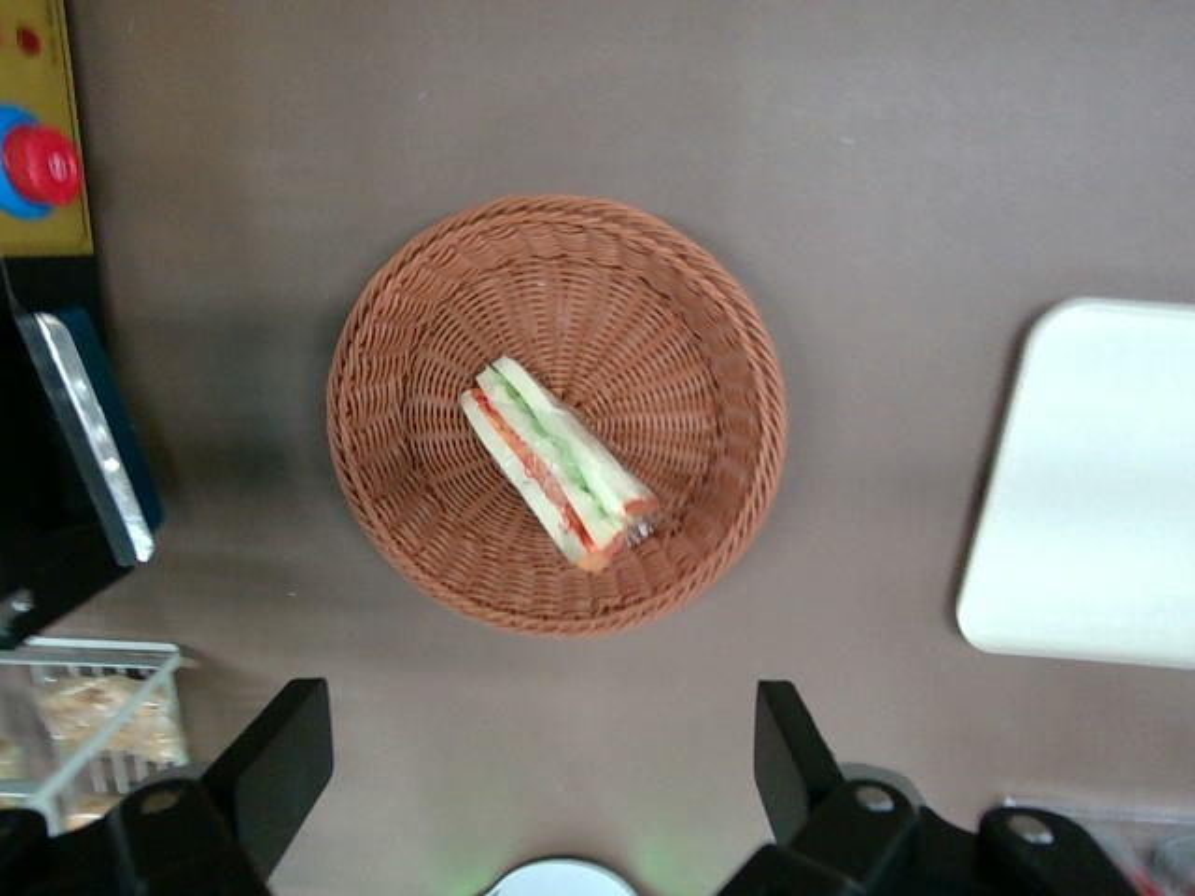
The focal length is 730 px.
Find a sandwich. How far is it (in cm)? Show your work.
Pixel: (583, 495)
Endpoints: (523, 495), (587, 432)
Size in the image = √((587 - 523)² + (495 - 432)²) = 90 px
Physical size ≈ 5.4 cm
Depth = focal length × physical size / size in the image = 730 × 5.4 / 90 = 43.8 cm
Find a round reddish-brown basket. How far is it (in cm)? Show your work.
Pixel: (620, 312)
Endpoints: (329, 415), (785, 415)
Size in the image = 785 - 329 = 456 px
Physical size ≈ 28.8 cm
Depth = focal length × physical size / size in the image = 730 × 28.8 / 456 = 46.1 cm
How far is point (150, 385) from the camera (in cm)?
51.7
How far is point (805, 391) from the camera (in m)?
0.50
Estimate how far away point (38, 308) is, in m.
0.42
